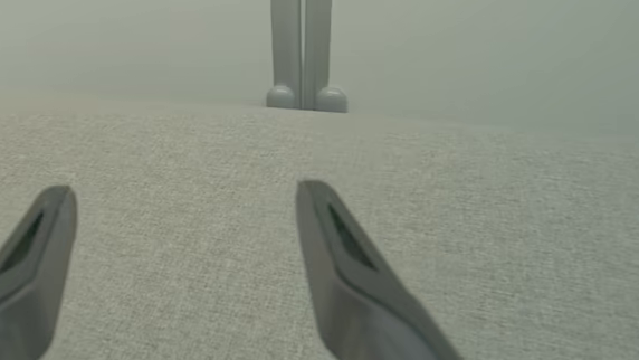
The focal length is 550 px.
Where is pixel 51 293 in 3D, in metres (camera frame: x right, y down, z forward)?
(-0.042, 0.018, 0.081)

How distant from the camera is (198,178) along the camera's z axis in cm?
33.0

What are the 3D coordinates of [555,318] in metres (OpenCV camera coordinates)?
(0.093, 0.056, 0.257)

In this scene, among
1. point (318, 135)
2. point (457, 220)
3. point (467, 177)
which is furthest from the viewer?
point (318, 135)

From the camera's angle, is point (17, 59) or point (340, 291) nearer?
point (340, 291)

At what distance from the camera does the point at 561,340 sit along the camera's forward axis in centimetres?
24.8

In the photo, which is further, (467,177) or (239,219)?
(467,177)

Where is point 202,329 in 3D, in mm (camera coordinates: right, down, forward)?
(-49, 65, 235)

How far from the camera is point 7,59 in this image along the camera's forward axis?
0.775 metres

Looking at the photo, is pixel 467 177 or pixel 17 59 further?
pixel 17 59

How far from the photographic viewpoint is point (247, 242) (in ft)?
0.928

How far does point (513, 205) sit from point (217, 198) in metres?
0.155

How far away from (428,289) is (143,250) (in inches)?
5.32

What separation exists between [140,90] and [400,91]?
0.361 meters

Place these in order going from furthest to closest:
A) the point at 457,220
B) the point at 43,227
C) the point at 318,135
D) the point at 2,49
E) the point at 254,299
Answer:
the point at 2,49 → the point at 318,135 → the point at 457,220 → the point at 254,299 → the point at 43,227

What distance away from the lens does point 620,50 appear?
2.211 feet

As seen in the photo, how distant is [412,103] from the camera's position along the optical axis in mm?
740

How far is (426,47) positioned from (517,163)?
0.362 m

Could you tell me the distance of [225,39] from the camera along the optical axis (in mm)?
721

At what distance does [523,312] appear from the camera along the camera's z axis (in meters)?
0.259

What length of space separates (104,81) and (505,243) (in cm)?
65.1

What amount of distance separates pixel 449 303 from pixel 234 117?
0.722ft

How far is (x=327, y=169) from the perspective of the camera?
34.6 centimetres
